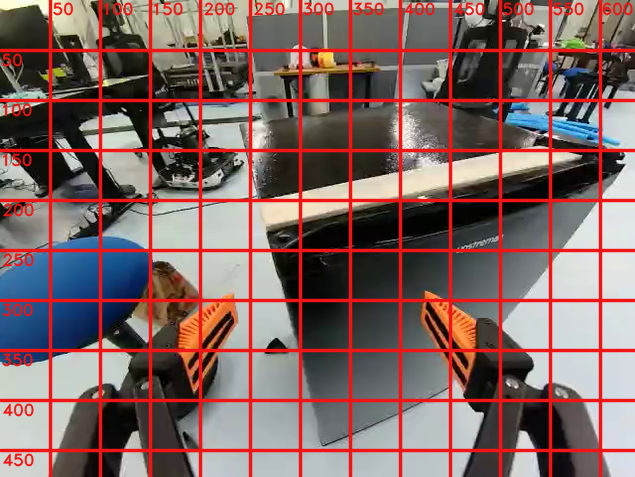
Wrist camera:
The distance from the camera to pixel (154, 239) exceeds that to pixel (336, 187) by 1.219 m.
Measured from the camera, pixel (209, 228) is 1.538 m away.
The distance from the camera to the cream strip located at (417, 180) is 0.255 m.
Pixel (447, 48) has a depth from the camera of 2.541 m.
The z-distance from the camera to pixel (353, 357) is 0.355 m.
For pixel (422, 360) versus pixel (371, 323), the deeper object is pixel (422, 360).
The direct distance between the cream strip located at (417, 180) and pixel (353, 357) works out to 0.263 m.
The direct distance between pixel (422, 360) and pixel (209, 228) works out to 1.471 m.
